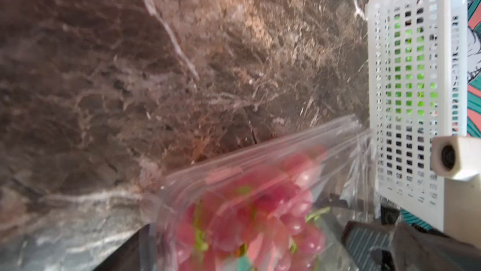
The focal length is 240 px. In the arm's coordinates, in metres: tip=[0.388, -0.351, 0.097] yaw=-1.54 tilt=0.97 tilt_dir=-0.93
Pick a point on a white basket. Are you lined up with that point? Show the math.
White basket: pixel (417, 12)
Spot straight below the gripper: (178, 192)
Error right in the picture: about 0.259 m
Error up in the picture: about 0.155 m
Picture right, in the arm's axes = (cos(yaw), sin(yaw)) = (cos(-1.54), sin(-1.54)) = (0.031, -1.000)
Picture up, in the arm's axes = (-sin(yaw), cos(yaw)) = (1.000, 0.031)
Move = error right * picture right + error up * picture up = 0.259 * (0.031, -1.000) + 0.155 * (1.000, 0.031) = (0.163, -0.254) m
Goal = tip + move = (0.388, -0.351) + (0.163, -0.254) = (0.551, -0.605) m
Length of the move = sqrt(0.163^2 + (-0.254)^2) = 0.302 m
Lined up (within 0.02 m)? 0.302 >= 0.02, so no
